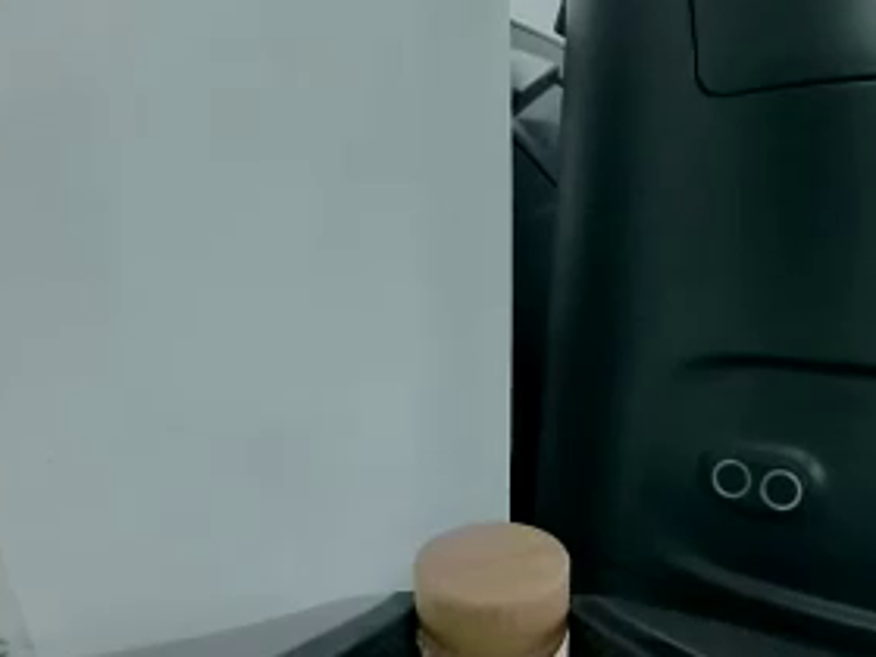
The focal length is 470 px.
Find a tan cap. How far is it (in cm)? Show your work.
Pixel: (492, 586)
Opposite edges: (417, 594), (567, 594)
Span in pixels = 567 - 417 = 150 px
Physical span ~ 3.0 cm
Distance = focal length * physical span / span in pixels = 470 * 3.0 / 150 = 9.4 cm
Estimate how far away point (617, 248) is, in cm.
26.2
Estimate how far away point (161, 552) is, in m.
0.15
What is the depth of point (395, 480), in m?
0.22
